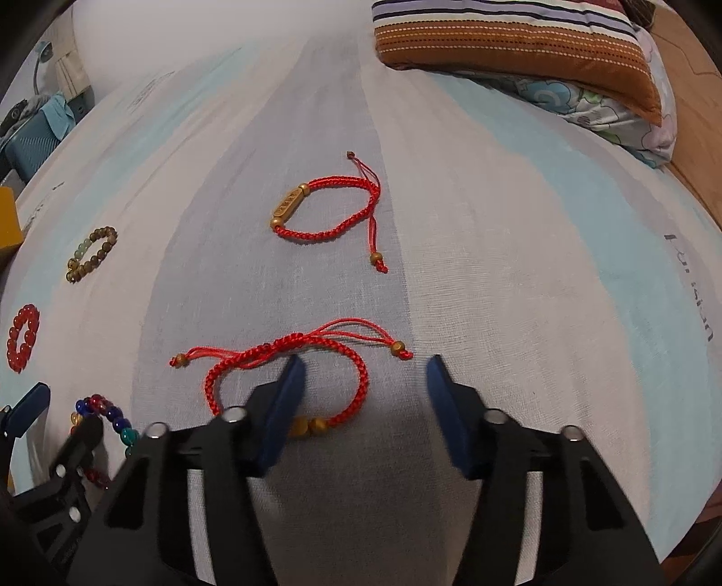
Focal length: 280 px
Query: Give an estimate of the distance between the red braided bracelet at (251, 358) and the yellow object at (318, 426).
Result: 4.2 centimetres
